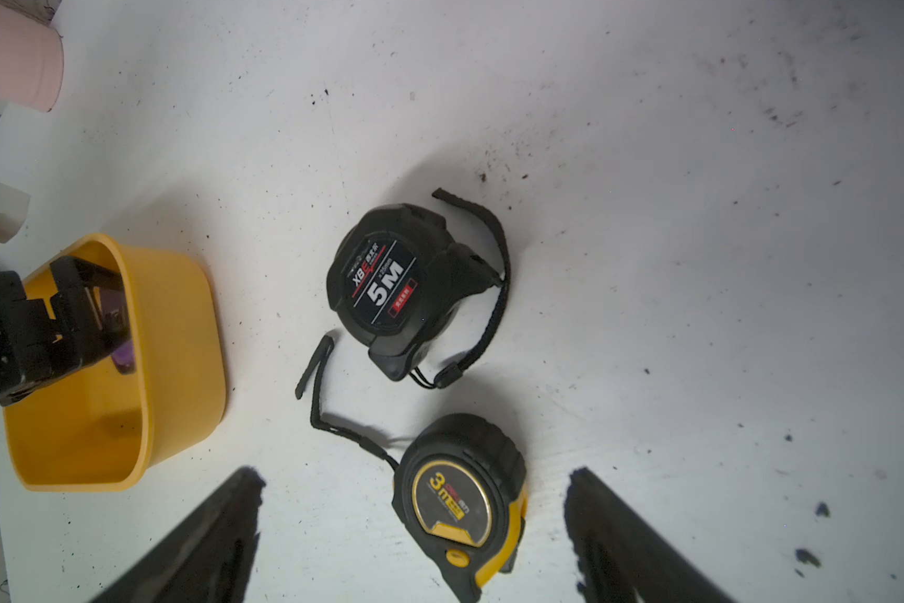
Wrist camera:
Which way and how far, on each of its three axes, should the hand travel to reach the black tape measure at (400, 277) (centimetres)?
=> 0.3 centimetres to the left, 1.9 centimetres up and 8.4 centimetres forward to get there.
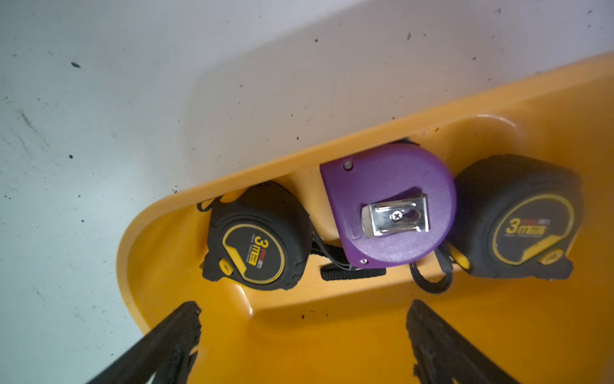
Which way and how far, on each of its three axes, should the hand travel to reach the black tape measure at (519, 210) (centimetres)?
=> 10.4 centimetres to the right, 3.3 centimetres up and 2.6 centimetres forward to get there.
